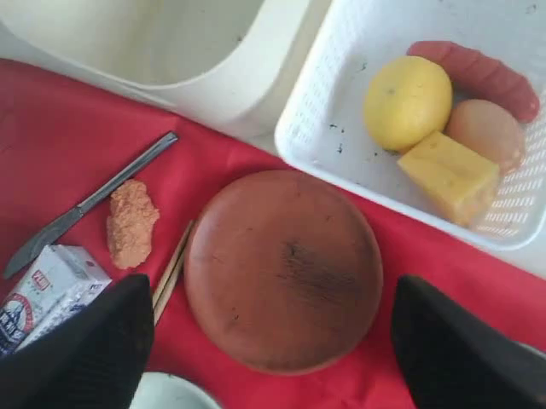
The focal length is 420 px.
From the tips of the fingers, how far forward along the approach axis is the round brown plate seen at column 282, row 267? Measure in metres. 0.176 m
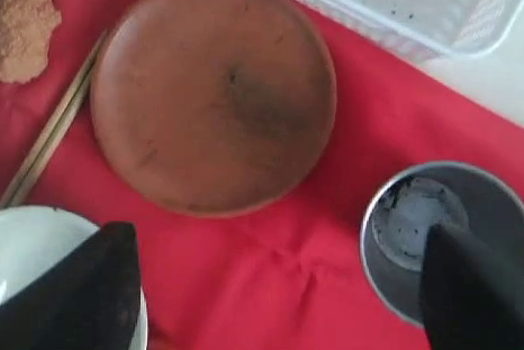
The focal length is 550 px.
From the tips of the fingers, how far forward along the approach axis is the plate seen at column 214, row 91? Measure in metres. 0.222 m
